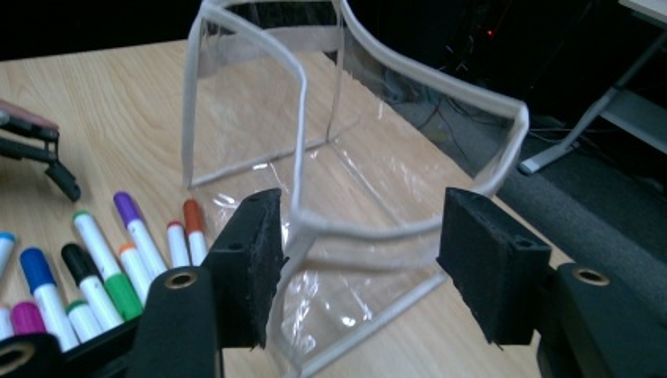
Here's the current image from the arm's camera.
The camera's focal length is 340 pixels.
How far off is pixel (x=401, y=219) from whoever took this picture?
The estimated depth of pixel (x=401, y=219) from the camera is 0.420 m.
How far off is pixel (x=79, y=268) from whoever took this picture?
The estimated depth of pixel (x=79, y=268) from the camera is 0.294 m.
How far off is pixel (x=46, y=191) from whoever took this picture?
The estimated depth of pixel (x=46, y=191) from the camera is 0.356 m.
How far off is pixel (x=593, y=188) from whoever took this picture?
The estimated depth of pixel (x=593, y=188) from the camera is 1.640 m.
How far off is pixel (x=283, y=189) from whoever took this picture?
The estimated depth of pixel (x=283, y=189) from the camera is 0.418 m.
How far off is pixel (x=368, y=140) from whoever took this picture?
The estimated depth of pixel (x=368, y=140) from the camera is 0.512 m.
